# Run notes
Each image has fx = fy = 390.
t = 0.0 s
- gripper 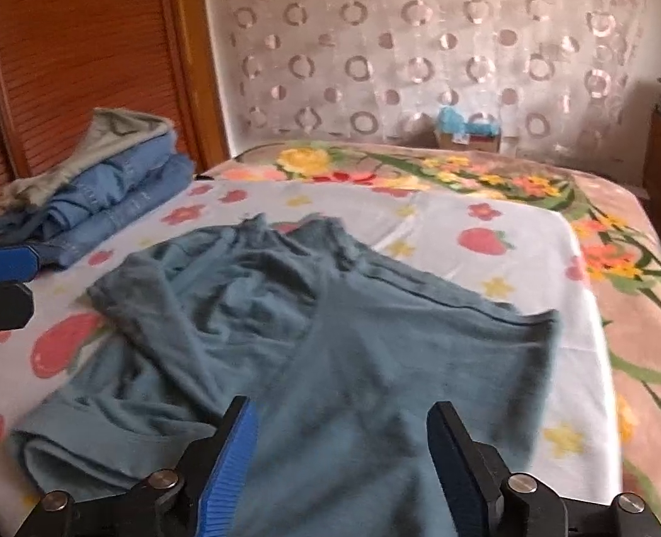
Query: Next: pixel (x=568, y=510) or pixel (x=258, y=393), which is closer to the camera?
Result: Pixel (x=568, y=510)
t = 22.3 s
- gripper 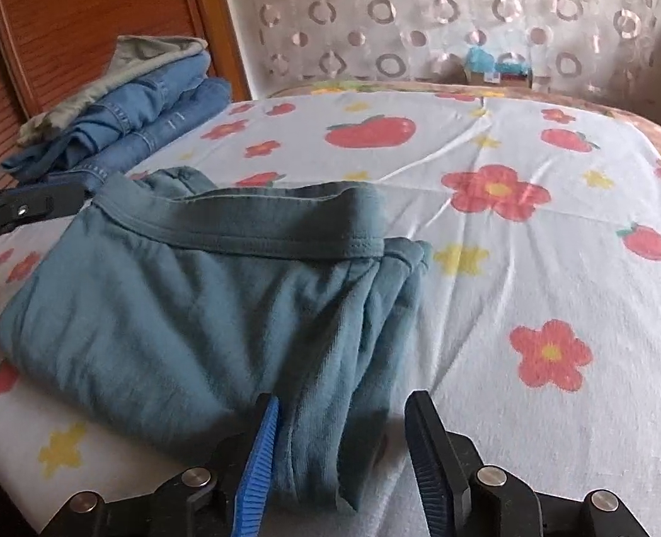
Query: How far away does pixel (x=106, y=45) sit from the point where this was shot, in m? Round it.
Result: Around 0.83 m
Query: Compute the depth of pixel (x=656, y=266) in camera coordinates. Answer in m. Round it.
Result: Around 0.15 m
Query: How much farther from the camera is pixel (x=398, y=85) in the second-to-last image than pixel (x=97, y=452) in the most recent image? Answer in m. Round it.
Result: 1.78 m
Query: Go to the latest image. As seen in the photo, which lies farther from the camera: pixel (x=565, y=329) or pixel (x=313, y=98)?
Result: Pixel (x=313, y=98)
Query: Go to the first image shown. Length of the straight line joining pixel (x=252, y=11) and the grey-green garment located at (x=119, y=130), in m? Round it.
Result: Around 1.92 m
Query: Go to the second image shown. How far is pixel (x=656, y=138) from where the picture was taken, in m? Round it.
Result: Around 0.86 m
